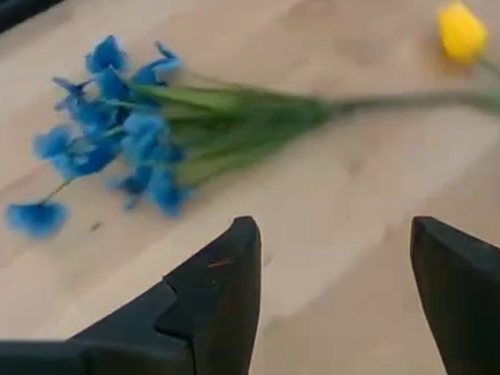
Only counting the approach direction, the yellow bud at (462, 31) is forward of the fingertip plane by 0.276 metres.
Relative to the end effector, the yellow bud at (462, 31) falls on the right.
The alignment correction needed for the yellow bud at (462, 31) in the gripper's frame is 0.121 metres to the right and 0.027 metres up.
